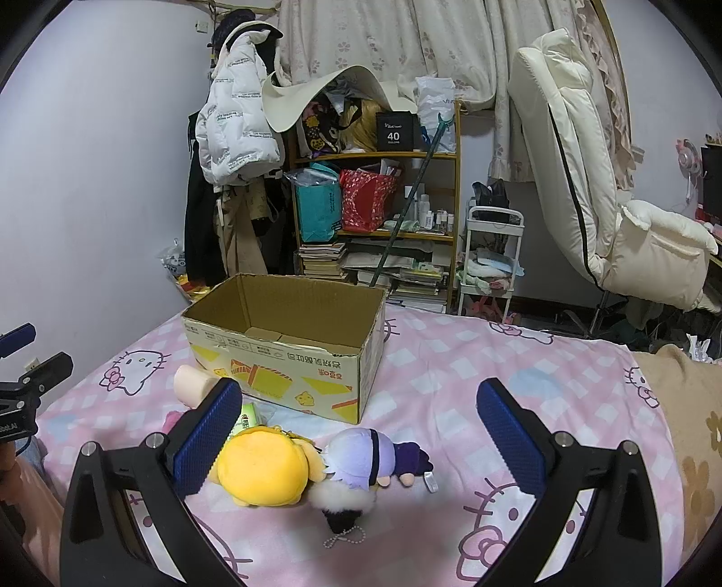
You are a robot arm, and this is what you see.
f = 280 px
What's the depth of the point at (170, 264) in this frame? Looks like 1062 mm.
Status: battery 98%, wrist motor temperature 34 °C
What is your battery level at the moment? 98%
Does the camera see the pink bedspread seen at (451, 361) at a greater distance than the purple-haired doll seen at (361, 458)? Yes.
Let me know the depth of the point at (563, 266). The camera is 1125 mm from the point at (563, 266).
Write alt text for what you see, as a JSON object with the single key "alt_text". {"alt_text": "A bedroom seen past an open gripper, with an open cardboard box and plush toys on a pink Hello Kitty bedspread, and a cluttered shelf behind."}
Compute the depth of the point at (255, 99) in camera coordinates. I'd estimate 794 mm.
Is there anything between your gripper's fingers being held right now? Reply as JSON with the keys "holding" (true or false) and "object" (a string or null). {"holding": false, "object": null}
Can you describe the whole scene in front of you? I'm looking over a bed with a pink Hello Kitty cover, where an open, empty-looking cardboard box sits behind a few soft toys, including a round yellow one. Behind the bed are coats hanging on the left, a crowded shelf below patterned curtains and a small white cart. A padded cream chair stands on the right.
